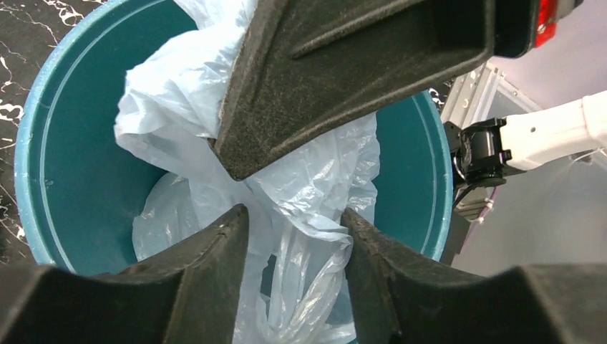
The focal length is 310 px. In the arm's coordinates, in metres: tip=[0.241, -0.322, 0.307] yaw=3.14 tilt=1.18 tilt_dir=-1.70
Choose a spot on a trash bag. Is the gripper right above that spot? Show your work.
Trash bag: at (295, 196)
Spot straight below the gripper: (293, 211)
Offset right in the picture ≈ -0.011 m
Offset up in the picture ≈ -0.002 m
Picture right, in the arm's axes = (cos(yaw), sin(yaw)) = (cos(3.14), sin(3.14)) = (-1.000, 0.002)
Picture up, in the arm's axes = (-sin(yaw), cos(yaw)) = (-0.002, -1.000)
Move = offset right × picture right + offset up × picture up = -0.011 × (-1.000, 0.002) + (-0.002) × (-0.002, -1.000) = (0.011, 0.002) m
Target = tip + move = (0.241, -0.322) + (0.011, 0.002) = (0.252, -0.320) m
Length of the move = √(0.011² + 0.002²) = 0.011 m
Lined up (within 0.02 m)? 0.011 < 0.02, so yes
